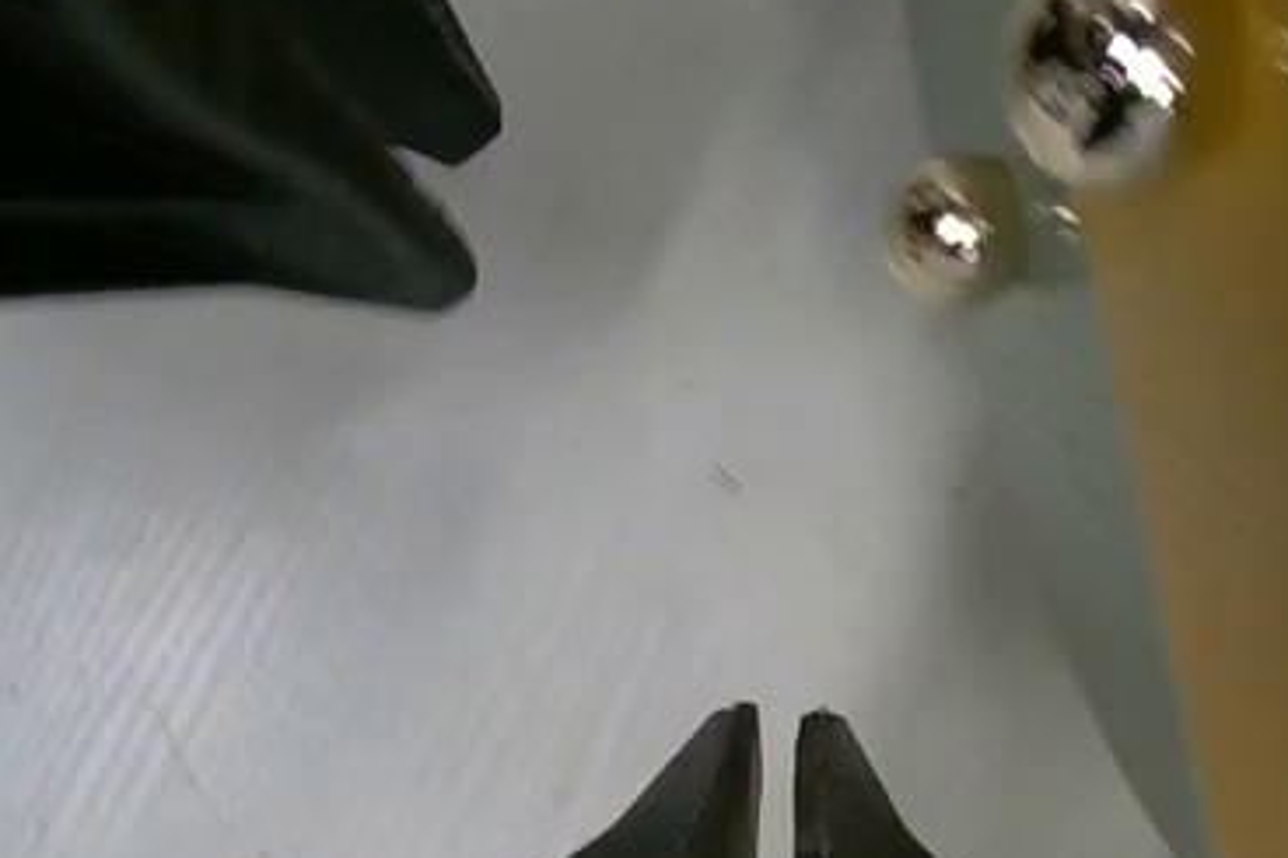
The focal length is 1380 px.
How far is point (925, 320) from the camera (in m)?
0.267
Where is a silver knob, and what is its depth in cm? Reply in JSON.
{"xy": [1100, 61], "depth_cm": 13.5}
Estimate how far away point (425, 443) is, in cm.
25.3
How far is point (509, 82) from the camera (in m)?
0.252
